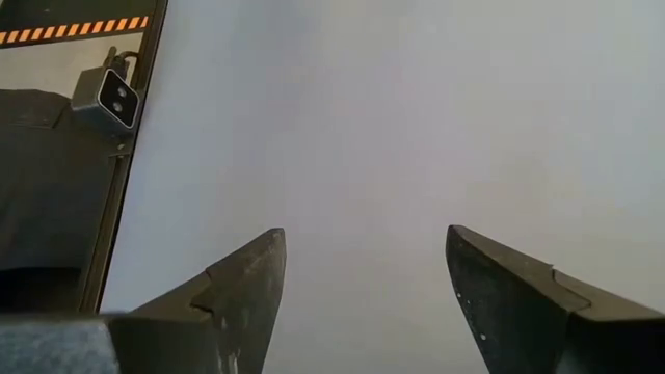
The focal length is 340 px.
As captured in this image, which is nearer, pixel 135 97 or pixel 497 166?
pixel 497 166

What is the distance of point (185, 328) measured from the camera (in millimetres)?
48

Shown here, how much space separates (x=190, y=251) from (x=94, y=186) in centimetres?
12.2

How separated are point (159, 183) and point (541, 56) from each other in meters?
0.39

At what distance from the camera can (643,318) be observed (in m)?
0.05

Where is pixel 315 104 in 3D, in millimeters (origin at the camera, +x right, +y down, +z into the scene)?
(-16, -81, 330)

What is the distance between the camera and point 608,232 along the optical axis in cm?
25.2

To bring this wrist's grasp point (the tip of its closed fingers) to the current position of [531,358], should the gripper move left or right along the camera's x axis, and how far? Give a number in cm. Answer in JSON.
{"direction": "right", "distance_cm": 3.0}

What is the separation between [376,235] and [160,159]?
21.4 centimetres

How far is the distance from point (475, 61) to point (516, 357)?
323mm

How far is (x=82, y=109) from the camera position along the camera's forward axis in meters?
0.28

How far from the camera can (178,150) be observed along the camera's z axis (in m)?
0.32

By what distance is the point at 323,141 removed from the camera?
1.019ft

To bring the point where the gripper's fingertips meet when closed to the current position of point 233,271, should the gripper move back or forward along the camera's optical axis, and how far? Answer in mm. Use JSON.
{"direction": "back", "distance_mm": 35}

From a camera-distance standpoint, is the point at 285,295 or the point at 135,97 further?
the point at 135,97

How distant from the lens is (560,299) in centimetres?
6.2

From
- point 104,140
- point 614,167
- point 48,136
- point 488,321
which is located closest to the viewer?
point 488,321

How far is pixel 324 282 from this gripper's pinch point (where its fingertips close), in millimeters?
157

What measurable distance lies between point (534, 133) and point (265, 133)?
0.792 ft

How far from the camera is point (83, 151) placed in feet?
1.24

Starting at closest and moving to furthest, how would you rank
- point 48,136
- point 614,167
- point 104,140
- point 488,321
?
1. point 488,321
2. point 614,167
3. point 104,140
4. point 48,136

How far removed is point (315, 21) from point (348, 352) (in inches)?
13.28

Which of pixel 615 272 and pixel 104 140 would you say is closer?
pixel 615 272

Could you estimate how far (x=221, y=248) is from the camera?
0.28 m

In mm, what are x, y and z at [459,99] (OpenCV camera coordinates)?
(120, -83, 316)

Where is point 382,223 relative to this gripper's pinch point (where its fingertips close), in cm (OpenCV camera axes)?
(3.0, 1.1, 16.3)

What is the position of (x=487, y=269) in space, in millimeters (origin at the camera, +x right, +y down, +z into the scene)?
(39, 20, 83)
